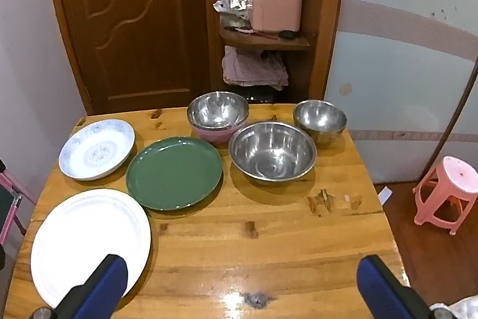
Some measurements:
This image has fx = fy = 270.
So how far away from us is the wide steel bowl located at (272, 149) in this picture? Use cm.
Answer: 51.2
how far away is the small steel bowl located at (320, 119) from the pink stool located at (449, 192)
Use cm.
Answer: 92.1
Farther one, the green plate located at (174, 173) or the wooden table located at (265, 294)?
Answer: green plate
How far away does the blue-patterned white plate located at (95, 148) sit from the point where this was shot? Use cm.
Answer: 53.0
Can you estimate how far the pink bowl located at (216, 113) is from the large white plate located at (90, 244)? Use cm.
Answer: 34.8
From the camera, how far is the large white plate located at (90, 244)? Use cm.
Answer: 38.5
